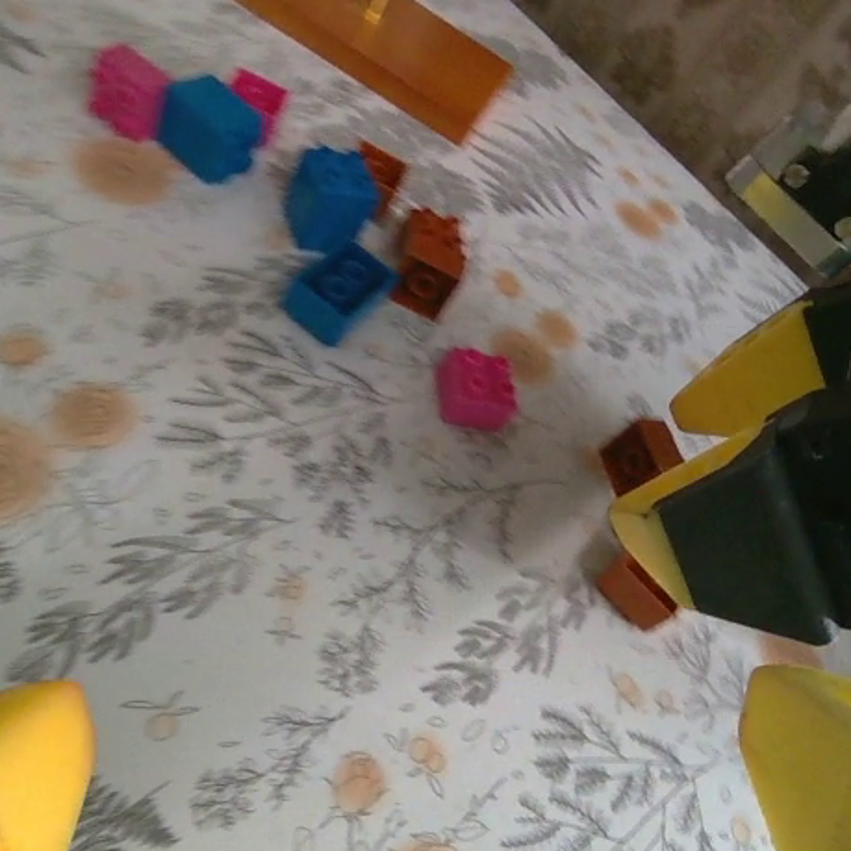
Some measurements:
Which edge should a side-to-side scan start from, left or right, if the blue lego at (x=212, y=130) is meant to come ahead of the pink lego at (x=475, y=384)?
Left
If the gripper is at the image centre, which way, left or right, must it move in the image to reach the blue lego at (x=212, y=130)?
Left
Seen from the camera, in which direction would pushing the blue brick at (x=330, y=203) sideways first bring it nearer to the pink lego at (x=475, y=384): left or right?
Right
